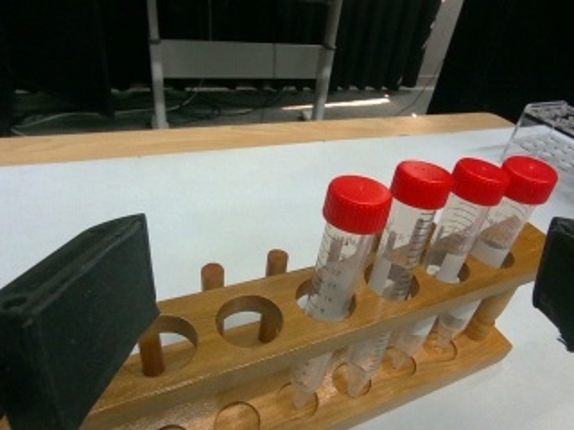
Distance, the red screw cap located at (479,187) to the wooden rack located at (207,380)? Roughly is fine. Tell me briefly.

Just about 115 millimeters.

Grasp planning: width of the red screw cap located at (479,187)? Roughly is fine. Tell me briefly.

It measures about 19 millimeters.

Which is the more distant of the red screw cap located at (479,187) and the wooden rack located at (207,380)? Tell me briefly.

It's the red screw cap.

